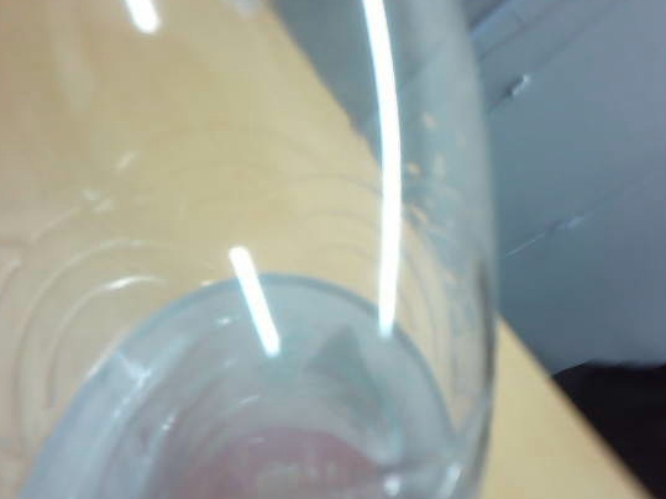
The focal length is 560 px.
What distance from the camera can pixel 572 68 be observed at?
1.547 meters

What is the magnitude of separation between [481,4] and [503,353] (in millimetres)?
1351

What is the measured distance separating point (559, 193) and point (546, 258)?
0.687 feet

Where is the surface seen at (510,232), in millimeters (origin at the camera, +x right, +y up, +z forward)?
(559, 53, 1764)

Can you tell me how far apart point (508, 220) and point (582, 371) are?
489 mm

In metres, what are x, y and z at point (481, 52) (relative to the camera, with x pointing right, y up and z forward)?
(0.436, 0.580, 1.645)

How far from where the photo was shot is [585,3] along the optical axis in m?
1.485

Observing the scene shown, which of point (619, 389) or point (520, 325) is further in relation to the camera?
point (520, 325)

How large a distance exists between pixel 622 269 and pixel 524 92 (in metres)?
0.590

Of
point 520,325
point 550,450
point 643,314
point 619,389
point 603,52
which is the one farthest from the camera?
point 520,325

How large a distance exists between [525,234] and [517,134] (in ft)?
1.016

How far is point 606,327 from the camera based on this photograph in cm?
171.5

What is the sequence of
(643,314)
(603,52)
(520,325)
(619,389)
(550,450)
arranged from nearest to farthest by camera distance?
1. (550,450)
2. (619,389)
3. (603,52)
4. (643,314)
5. (520,325)

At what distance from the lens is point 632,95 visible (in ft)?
4.924

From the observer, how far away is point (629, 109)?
1.513 meters

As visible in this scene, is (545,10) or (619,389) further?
(545,10)

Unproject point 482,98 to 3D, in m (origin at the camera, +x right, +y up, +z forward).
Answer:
(0.449, 0.455, 1.682)

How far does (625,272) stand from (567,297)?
18.1 cm

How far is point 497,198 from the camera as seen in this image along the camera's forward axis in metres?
1.752

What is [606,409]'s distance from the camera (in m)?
1.336

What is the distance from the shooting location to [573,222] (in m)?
1.665

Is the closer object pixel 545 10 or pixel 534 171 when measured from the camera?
pixel 545 10

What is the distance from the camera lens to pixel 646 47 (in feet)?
4.761
